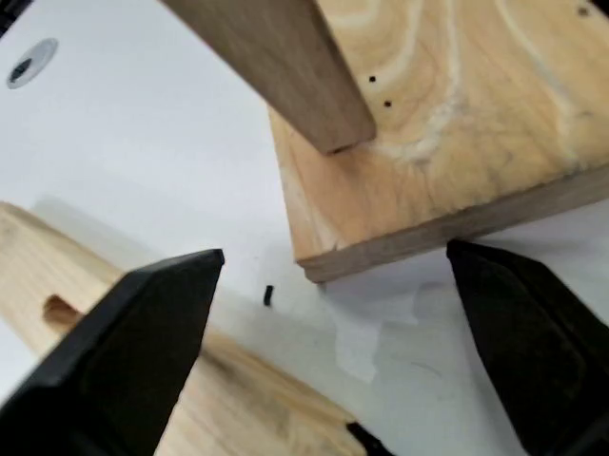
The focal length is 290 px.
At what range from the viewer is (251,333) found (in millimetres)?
113

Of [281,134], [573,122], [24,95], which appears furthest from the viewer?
[24,95]

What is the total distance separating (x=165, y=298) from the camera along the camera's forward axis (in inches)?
2.65

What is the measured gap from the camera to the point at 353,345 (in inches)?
3.99

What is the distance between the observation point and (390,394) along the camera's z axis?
9.3cm

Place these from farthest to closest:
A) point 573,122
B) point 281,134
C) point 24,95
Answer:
point 24,95, point 281,134, point 573,122

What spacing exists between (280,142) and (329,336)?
0.250 feet

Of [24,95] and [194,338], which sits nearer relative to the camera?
[194,338]

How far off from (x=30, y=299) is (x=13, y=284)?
1.7 centimetres

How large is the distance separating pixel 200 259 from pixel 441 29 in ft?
0.381

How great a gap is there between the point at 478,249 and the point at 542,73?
61 millimetres

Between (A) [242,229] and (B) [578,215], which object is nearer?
(B) [578,215]

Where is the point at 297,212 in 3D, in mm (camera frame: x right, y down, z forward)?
(-5, -11, 100)

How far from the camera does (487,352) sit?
75 millimetres

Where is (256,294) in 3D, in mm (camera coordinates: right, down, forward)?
(-23, 21, 118)

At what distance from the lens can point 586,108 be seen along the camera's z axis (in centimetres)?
7.9

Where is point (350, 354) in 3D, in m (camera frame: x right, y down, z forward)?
(0.013, 0.039, 0.101)

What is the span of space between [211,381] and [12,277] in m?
0.119

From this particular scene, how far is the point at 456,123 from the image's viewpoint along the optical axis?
91 mm

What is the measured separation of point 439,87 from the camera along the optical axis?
0.318 feet

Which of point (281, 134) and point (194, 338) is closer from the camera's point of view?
point (194, 338)

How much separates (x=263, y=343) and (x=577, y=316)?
0.303 feet

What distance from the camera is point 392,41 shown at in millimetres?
110
